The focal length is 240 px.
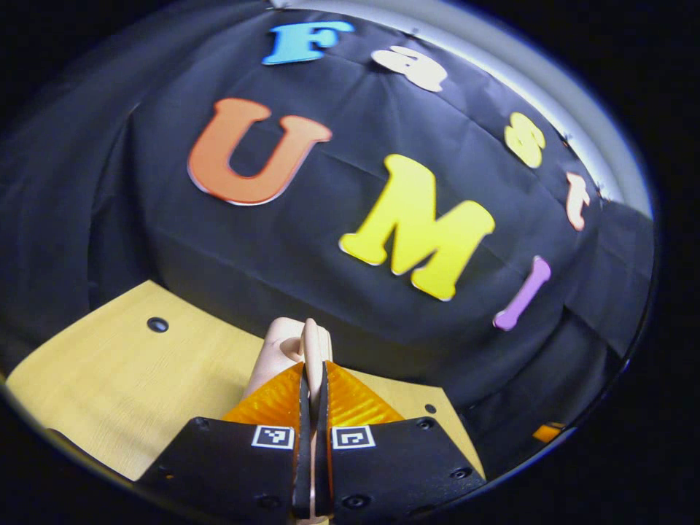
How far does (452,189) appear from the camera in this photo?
452 millimetres

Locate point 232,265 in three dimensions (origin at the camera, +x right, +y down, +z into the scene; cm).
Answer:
(-25.3, 0.8, 45.5)

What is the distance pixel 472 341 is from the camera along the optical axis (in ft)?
1.99

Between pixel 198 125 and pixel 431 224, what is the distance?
571 mm

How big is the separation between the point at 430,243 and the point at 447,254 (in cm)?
5.6

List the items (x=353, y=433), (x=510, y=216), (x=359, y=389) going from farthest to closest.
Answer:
1. (x=510, y=216)
2. (x=359, y=389)
3. (x=353, y=433)

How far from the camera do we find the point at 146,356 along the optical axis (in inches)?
10.45

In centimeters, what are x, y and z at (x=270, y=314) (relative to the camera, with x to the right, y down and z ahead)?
(-18.3, 14.0, 50.5)

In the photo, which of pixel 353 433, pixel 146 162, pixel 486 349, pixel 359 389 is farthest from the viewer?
pixel 486 349

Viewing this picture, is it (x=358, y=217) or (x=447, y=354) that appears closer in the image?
(x=358, y=217)

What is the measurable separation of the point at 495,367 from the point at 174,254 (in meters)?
1.12

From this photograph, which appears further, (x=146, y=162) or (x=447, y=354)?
(x=447, y=354)

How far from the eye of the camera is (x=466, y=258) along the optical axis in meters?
0.50

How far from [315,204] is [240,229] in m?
0.16

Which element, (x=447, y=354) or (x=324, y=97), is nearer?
(x=324, y=97)

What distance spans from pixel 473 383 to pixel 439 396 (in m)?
0.16

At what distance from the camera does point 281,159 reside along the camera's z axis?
39.9cm

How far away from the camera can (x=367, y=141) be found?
408 millimetres

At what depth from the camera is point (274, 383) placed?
0.10 metres

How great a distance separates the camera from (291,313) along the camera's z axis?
508mm

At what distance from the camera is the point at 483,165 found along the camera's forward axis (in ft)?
1.44

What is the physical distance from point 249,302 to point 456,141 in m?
0.64

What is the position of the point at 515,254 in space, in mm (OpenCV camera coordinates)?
(457, -27, 516)
